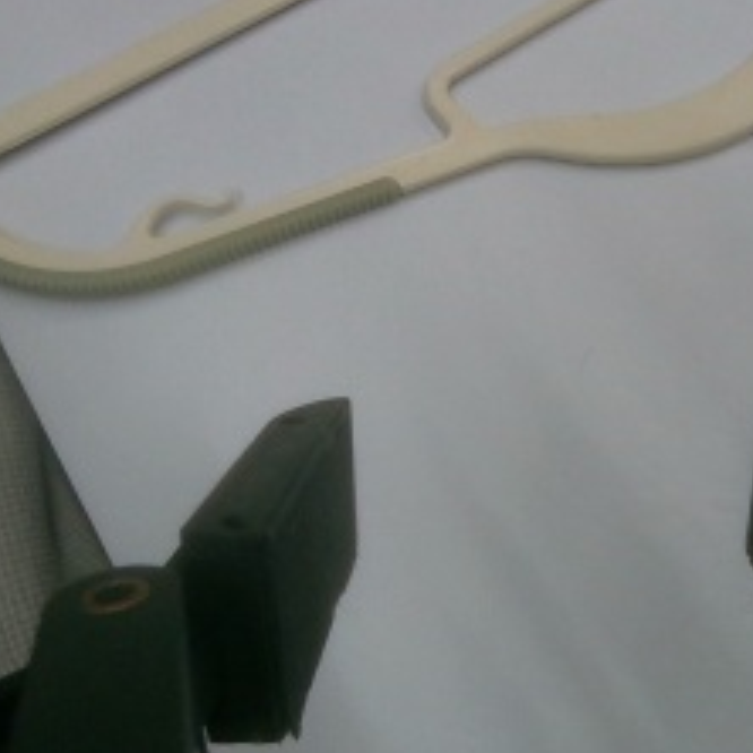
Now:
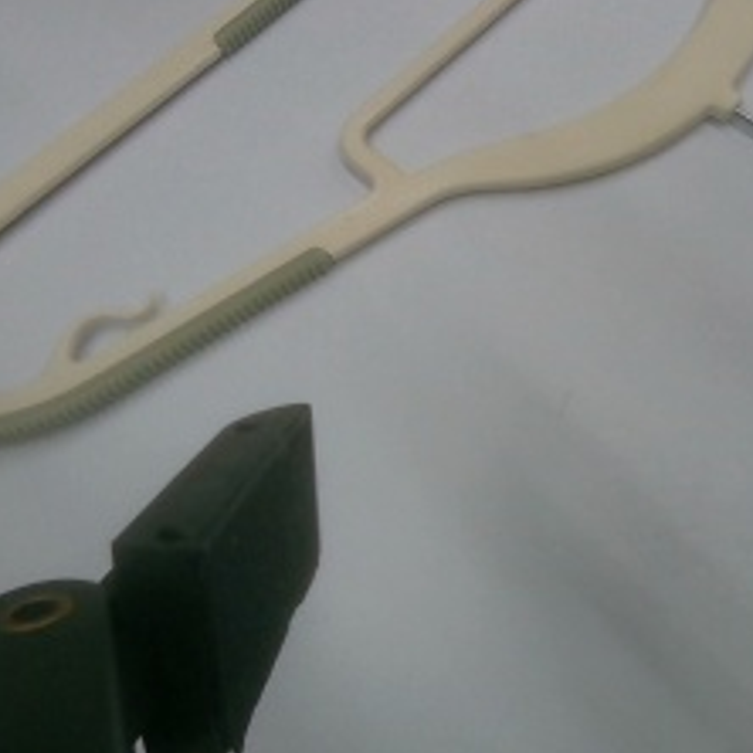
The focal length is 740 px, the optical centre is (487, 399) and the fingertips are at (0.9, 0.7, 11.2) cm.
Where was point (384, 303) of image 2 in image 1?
[441, 240]
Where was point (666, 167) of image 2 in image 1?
[711, 169]
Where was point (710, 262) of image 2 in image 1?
[734, 262]
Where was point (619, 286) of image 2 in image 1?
[650, 267]
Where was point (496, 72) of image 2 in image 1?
[576, 53]
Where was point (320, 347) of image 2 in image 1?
[374, 268]
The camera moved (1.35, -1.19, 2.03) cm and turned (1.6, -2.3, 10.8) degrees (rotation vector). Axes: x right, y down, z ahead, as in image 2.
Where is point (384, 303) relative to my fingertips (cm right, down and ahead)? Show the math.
In image 1: (441, 240)
Lens distortion: small
Corrected for the turn = (441, 240) rotated by (-1.6, 2.3, -10.8) degrees = (444, 270)
Disparity in x = 444 - 384 = 60 px
Pixels from centre = 444 - 487 = -43 px
Depth = (focal length · move right - pixels from centre · move ahead) / disparity = (740 · 1.35 - (-43) · 2.03) / 60 = (999 - (-87.29)) / 60 = 1086.29 / 60 = 18.1 cm
Right of the camera = (x - centre x) · depth / focal length = (384 - 487) · 18.1 / 740 = -2.5 cm
Down from the camera = (y - centre y) · depth / focal length = (303 - 399) · 18.1 / 740 = -2.3 cm
From the fingertips = (right, down, depth) - fingertips = (-2.5, -2.3, 18.1) - (0.9, 0.7, 11.2) = (-3.4, -3.0, 6.9) cm
Would closing now pinch that exact spot? no
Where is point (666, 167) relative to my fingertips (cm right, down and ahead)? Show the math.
In image 1: (711, 169)
Lens distortion: small
Corrected for the turn = (711, 169) rotated by (-1.6, 2.3, -10.8) degrees = (696, 148)
Disparity in x = 696 - 666 = 30 px
Pixels from centre = 696 - 487 = 209 px
Depth = (focal length · move right - pixels from centre · move ahead) / disparity = (740 · 1.35 - 209 · 2.03) / 30 = (999 - 424.27) / 30 = 574.73 / 30 = 19.2 cm
Right of the camera = (x - centre x) · depth / focal length = (666 - 487) · 19.2 / 740 = 4.6 cm
Down from the camera = (y - centre y) · depth / focal length = (167 - 399) · 19.2 / 740 = -6.0 cm
From the fingertips = (right, down, depth) - fingertips = (4.6, -6.0, 19.2) - (0.9, 0.7, 11.2) = (3.7, -6.7, 8.0) cm
Would closing now pinch that exact spot? no
